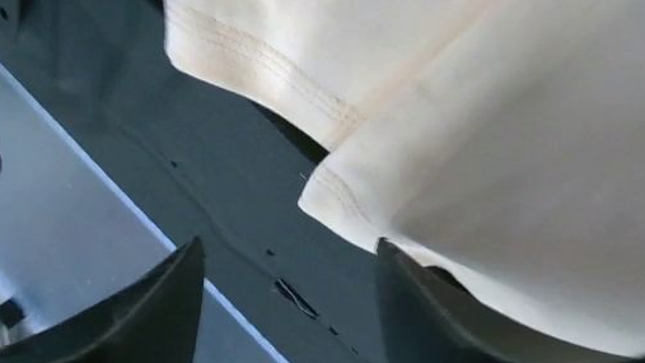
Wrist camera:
### Determine if the end effector, advanced 5 centimetres along its pointing direction, would still be short of the cloth near [485, 41].
1. No
2. Yes
1

### How far should you strafe to line up with the cloth near [485, 41]?
1. 4.8 centimetres right
2. 4.8 centimetres left
1

